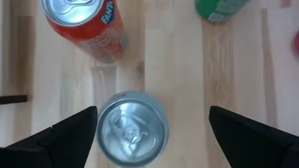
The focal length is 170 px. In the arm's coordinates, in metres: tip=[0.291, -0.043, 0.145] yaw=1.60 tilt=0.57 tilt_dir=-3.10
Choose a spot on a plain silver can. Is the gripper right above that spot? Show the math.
Plain silver can: at (132, 127)
Going straight down, the gripper lands at: (152, 115)
Error right in the image ≈ -0.014 m
Error up in the image ≈ -0.010 m
Image right, in the arm's axes = (cos(yaw), sin(yaw)) = (cos(1.60), sin(1.60)) = (-0.029, 1.000)
Image up, in the arm's axes = (-sin(yaw), cos(yaw)) = (-1.000, -0.029)
Move = error right * image right + error up * image up = -0.014 * (-0.029, 1.000) + (-0.010) * (-1.000, -0.029) = (0.010, -0.014) m
New position = tip + move = (0.291, -0.043) + (0.010, -0.014) = (0.301, -0.057) m
Distance to move = sqrt(0.010^2 + (-0.014)^2) = 0.017 m
Lined up (within 0.02 m)? 0.017 < 0.02, so yes
